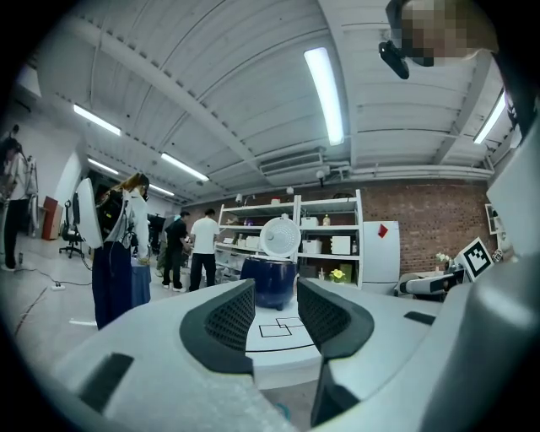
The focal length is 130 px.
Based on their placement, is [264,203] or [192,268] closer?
[192,268]

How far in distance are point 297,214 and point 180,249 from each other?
222.7 cm

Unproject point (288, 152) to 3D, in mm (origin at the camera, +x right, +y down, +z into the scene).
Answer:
(283, -1257, 2346)

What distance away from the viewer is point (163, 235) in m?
2.579

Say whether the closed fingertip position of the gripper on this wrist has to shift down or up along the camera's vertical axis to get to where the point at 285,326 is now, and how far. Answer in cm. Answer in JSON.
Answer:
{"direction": "down", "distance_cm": 33.5}

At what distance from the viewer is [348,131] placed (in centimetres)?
157.1

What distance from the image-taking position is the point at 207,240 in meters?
2.108

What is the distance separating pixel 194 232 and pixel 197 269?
67.6 centimetres

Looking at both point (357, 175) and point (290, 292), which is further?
point (357, 175)

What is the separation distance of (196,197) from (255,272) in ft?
18.359

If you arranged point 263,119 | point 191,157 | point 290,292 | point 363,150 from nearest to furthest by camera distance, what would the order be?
point 290,292
point 263,119
point 363,150
point 191,157

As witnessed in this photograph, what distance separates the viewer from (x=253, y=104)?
142.7cm

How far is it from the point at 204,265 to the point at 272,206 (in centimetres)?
169.5

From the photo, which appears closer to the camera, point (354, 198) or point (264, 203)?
point (354, 198)

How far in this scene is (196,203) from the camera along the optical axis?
196.78 inches

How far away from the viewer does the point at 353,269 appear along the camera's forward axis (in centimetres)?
183.3

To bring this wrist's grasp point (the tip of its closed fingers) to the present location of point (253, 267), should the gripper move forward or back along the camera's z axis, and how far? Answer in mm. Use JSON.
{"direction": "forward", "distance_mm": 413}

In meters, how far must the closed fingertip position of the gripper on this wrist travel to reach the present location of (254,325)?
0.413

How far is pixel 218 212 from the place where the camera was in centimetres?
406.2

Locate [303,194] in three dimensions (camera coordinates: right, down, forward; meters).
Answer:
(0.662, -0.501, 2.877)

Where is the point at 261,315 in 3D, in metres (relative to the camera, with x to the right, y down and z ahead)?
(-0.053, 0.392, 0.425)

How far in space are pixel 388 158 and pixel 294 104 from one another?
211.2cm

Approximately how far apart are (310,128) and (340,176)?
1.166 metres

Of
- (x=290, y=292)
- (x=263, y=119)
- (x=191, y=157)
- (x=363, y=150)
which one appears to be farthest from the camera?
(x=191, y=157)

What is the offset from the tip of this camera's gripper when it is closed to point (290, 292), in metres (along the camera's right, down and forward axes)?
(0.062, 0.277, 0.393)

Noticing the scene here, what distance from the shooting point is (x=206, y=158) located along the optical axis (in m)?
2.640

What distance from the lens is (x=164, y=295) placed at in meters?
1.556
